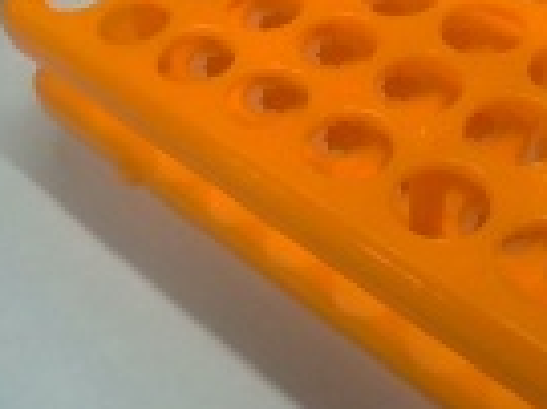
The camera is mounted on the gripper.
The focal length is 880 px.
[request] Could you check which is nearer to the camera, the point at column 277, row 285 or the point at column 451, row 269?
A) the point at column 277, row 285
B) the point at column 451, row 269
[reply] B) the point at column 451, row 269
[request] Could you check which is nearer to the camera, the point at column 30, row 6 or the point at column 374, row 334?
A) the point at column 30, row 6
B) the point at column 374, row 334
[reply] B) the point at column 374, row 334
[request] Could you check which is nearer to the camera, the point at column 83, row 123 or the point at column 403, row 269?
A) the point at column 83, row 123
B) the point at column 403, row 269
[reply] B) the point at column 403, row 269
